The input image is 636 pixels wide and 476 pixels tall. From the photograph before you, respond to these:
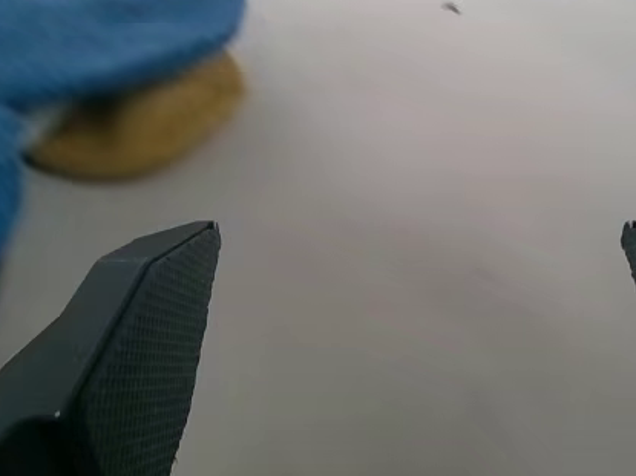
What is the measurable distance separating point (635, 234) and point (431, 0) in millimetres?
146

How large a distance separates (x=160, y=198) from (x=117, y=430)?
8.6cm

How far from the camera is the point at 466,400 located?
112 millimetres

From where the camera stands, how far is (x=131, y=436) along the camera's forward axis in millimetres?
69

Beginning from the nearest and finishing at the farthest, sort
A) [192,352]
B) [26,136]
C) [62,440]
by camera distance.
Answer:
[62,440]
[192,352]
[26,136]

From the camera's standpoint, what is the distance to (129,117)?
6.20 inches

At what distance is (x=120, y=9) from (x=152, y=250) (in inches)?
4.91

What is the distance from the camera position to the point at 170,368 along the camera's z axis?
0.080m

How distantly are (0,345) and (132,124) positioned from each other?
63mm

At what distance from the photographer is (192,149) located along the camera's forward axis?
0.517ft

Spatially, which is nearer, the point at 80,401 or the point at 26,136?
the point at 80,401

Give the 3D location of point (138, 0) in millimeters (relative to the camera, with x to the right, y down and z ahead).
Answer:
(-54, -72, 182)

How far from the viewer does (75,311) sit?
0.230ft

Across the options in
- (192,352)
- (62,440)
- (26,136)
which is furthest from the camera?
(26,136)

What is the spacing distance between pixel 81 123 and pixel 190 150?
0.029m

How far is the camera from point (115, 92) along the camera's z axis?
160mm

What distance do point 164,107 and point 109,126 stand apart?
14 mm

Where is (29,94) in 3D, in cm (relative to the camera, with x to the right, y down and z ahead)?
(-7.1, -3.6, 15.2)

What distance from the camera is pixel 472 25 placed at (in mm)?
204

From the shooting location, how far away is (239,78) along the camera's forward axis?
0.176 meters

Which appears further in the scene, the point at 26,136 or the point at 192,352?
the point at 26,136

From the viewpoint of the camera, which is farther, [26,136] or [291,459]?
[26,136]

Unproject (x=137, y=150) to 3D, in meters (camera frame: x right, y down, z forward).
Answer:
(-0.045, -0.022, 0.154)
